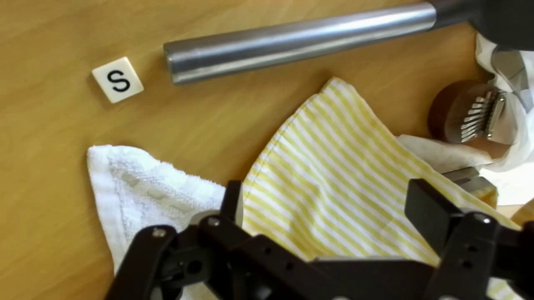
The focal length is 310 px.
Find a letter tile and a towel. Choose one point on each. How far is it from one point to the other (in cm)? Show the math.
Letter tile: at (117, 80), depth: about 15.9 cm
Towel: at (333, 166), depth: about 22.2 cm
Gap in the image plane: about 13.4 cm
Depth gap = 22.2 - 15.9 = 6.3 cm
Straight-line distance = sqrt(gap in the image plane^2 + depth gap^2) = sqrt(13.4^2 + 6.3^2) = 14.8 cm
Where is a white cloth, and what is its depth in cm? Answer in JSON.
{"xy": [158, 192], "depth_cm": 18.2}
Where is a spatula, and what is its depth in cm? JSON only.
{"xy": [300, 41], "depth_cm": 16.2}
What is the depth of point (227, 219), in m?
0.117
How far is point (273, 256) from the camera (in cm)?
8.9
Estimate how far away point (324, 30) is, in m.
0.164
